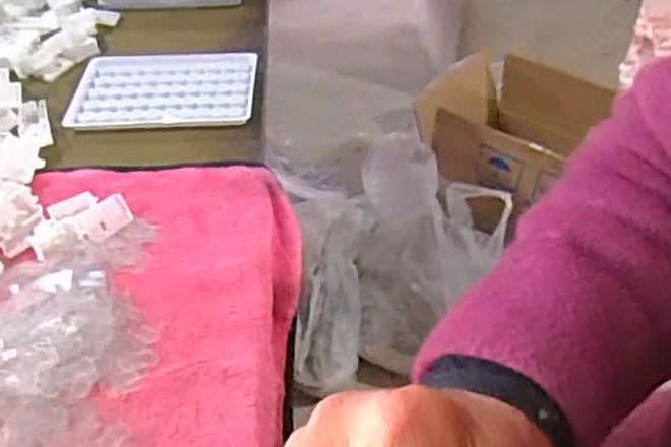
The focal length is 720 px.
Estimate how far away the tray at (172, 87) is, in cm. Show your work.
Edges: (73, 94), (254, 88)
Real size ≈ 13.6 cm
Size in pixels = √((254 - 73)² + (94 - 88)²) = 181 px
Depth = focal length × real size / size in pixels = 720 × 13.6 / 181 = 54.1 cm
